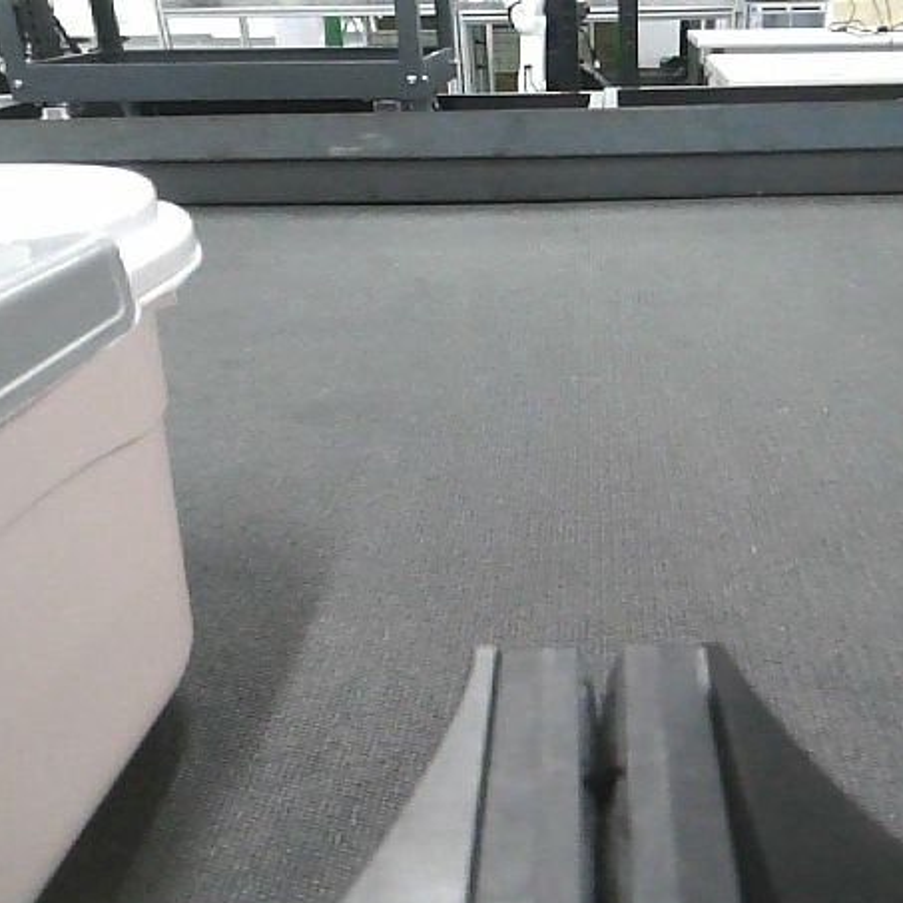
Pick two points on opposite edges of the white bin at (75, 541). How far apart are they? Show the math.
Actual size: about 18.5 cm
Endpoints: (75, 168), (75, 838)
Size in pixels = 838 - 168 = 670 px
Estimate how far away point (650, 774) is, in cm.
9.0
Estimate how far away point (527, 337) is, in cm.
62.4
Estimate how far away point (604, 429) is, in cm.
49.6
